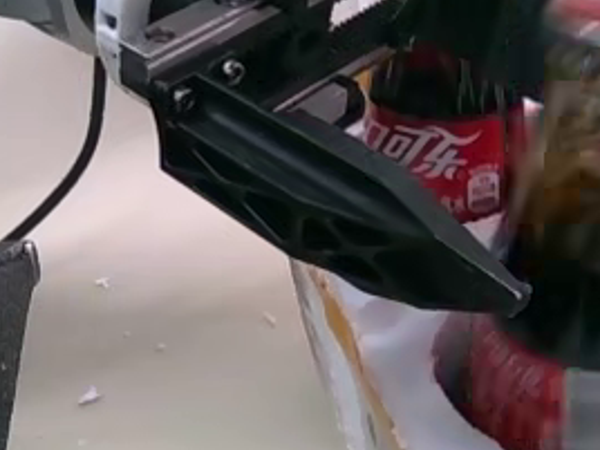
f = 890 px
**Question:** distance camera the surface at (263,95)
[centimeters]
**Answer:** 19.8 centimeters.

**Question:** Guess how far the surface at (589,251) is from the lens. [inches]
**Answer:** It's 6.9 inches away.

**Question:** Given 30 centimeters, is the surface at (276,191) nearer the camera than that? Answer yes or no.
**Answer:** yes

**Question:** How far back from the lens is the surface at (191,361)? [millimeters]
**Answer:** Looks like 370 millimeters.

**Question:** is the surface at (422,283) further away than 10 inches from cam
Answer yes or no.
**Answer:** no

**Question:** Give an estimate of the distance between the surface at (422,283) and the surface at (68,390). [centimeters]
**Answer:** 22.5 centimeters

